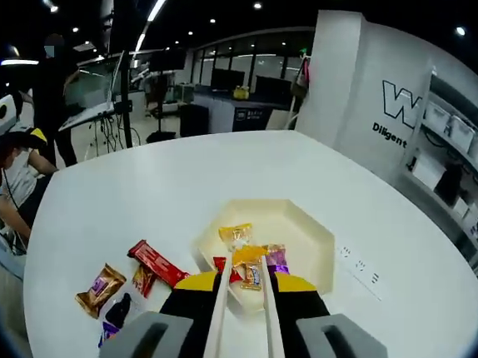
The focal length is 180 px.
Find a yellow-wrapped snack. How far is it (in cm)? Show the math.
Location: (237, 236)
Endpoints: (222, 240), (250, 236)
Span in the image = √((250 - 222)² + (240 - 236)²) = 28 px
Actual span ≈ 4.4 cm
Distance from the camera = focal length × actual span / span in the image = 180 × 4.4 / 28 = 28.3 cm
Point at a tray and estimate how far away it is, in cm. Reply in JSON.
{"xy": [280, 222], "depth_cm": 32.4}
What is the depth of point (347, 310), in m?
0.184
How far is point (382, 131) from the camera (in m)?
1.610
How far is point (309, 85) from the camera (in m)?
2.002
